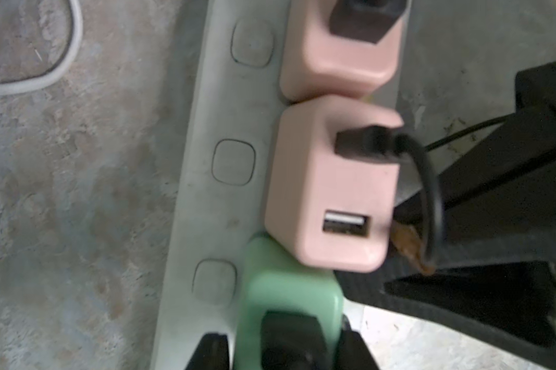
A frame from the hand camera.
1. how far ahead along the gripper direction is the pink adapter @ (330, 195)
1.2 centimeters
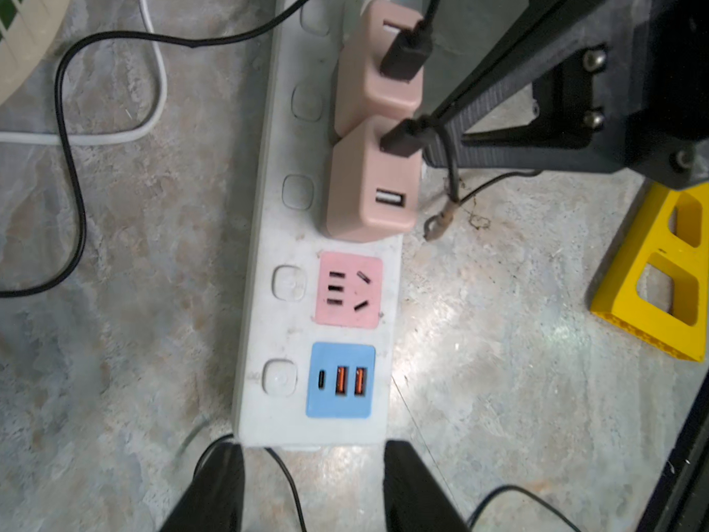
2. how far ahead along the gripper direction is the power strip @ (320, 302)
8.1 centimeters
